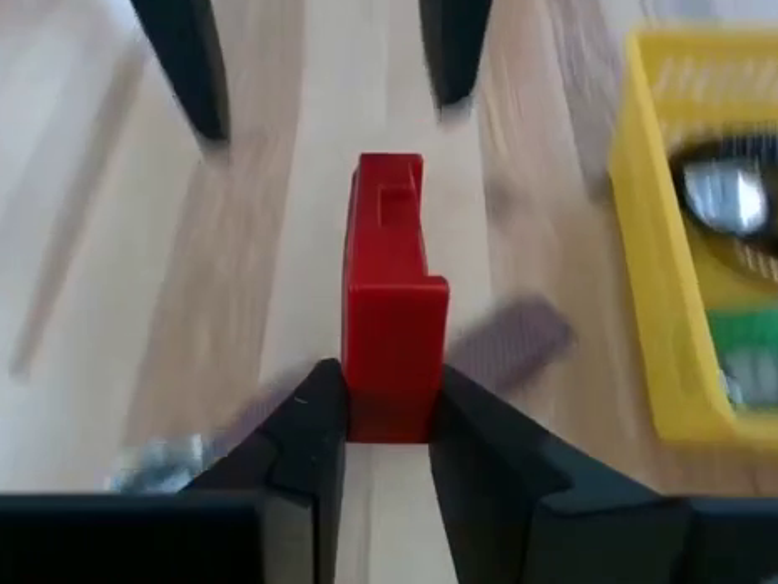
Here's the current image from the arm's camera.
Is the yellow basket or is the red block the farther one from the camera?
yellow basket

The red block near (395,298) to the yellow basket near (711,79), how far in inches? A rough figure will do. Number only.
8

